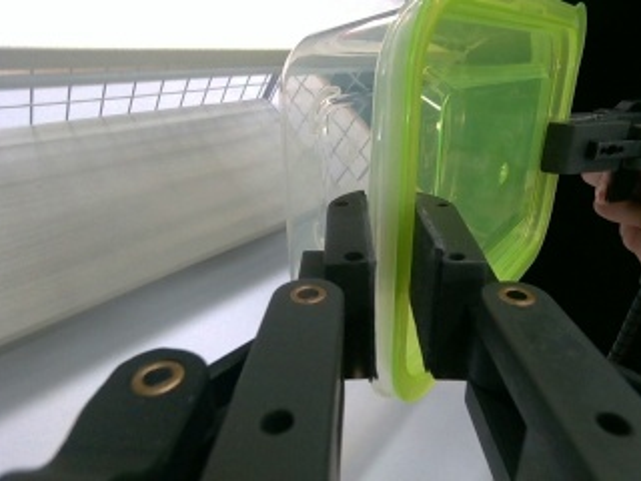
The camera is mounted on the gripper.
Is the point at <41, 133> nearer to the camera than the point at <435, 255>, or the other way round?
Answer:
The point at <435, 255>, by the look of it.
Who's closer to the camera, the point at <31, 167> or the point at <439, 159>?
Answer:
The point at <439, 159> sits closer.
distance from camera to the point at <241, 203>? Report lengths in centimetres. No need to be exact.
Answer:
Close to 40 cm.
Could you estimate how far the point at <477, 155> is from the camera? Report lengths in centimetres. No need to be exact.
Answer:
The point at <477, 155> sits about 19 cm away.
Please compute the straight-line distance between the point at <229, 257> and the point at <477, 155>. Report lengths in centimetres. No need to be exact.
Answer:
About 25 cm apart.
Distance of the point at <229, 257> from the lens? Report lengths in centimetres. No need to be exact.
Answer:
38 cm.
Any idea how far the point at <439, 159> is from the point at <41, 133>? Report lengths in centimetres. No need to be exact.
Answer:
Estimated: 31 cm.
